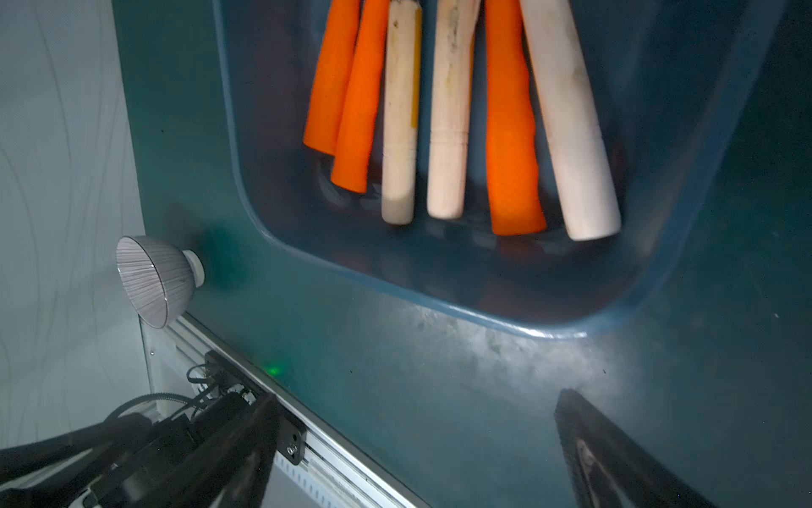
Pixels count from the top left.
Move the end effector until it points at the storage box located at (439, 301) — how far in each direction, sideways and vertical, in meters? Reply in plain English. In its own frame, the gripper should go toward the storage box located at (439, 301) by 0.015 m right and 0.000 m up.
Does the TCP fall short of the storage box located at (439, 301) after 0.11 m along its heading? Return a boolean. False
